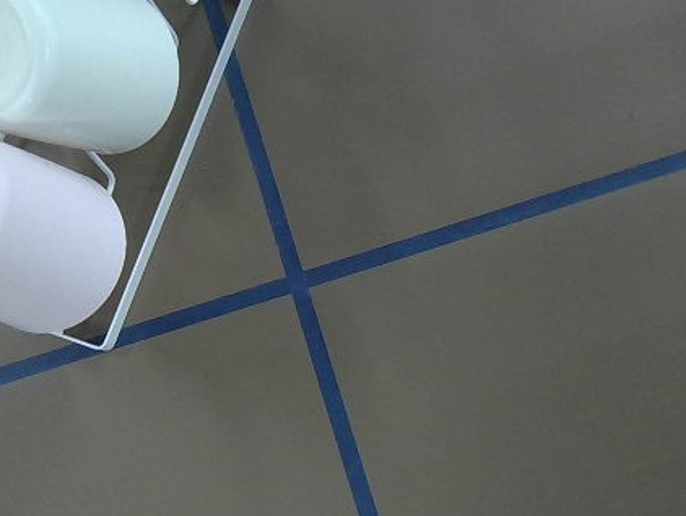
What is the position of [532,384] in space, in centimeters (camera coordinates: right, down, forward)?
(10.2, 6.8, 40.7)

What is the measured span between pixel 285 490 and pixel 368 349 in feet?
0.290

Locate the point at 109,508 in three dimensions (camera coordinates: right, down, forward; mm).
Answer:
(-127, 136, 399)

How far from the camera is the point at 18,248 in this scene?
27.6 centimetres

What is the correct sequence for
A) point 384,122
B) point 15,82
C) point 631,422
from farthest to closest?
point 384,122, point 631,422, point 15,82

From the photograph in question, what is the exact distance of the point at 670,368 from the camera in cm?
40.7

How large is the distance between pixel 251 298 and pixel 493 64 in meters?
0.191

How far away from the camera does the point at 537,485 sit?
0.397 metres

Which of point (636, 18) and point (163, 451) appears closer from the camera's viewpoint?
point (163, 451)

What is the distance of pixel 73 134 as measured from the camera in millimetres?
312

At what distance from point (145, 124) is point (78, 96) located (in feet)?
0.146

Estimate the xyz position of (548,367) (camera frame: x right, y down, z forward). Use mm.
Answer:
(111, 59, 409)

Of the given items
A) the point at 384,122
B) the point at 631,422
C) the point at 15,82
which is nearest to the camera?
the point at 15,82

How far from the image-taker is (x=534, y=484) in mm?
397

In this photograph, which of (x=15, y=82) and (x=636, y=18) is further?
(x=636, y=18)

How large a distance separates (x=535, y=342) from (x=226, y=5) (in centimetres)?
26.2

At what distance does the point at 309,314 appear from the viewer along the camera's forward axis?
417mm

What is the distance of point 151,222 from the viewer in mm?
424

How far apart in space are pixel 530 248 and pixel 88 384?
25.6cm

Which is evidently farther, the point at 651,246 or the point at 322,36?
the point at 322,36

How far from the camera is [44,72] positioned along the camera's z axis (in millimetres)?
280

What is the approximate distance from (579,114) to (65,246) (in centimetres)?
28.8

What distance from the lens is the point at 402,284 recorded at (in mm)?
419
